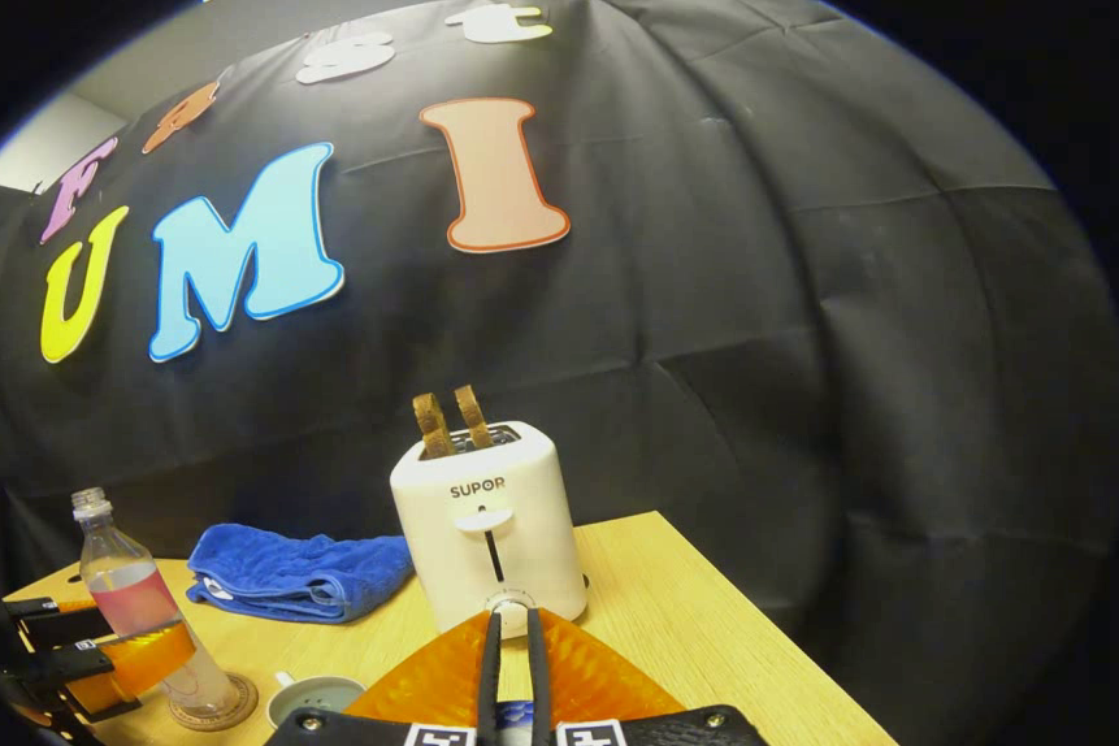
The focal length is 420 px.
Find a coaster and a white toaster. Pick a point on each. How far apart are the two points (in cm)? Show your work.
Coaster: pixel (243, 692), depth ≈ 20.2 cm
White toaster: pixel (481, 499), depth ≈ 25.5 cm
Gap across the image ≈ 24.2 cm
Depth gap = 25.5 − 20.2 = 5.3 cm
Total distance = √(gap across the image² + depth gap²) = √(24.2² + 5.3²) = 24.8 cm
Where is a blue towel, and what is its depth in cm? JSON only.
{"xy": [267, 575], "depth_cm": 39.1}
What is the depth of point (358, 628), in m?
0.32
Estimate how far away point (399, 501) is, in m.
0.27
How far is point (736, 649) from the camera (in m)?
0.20
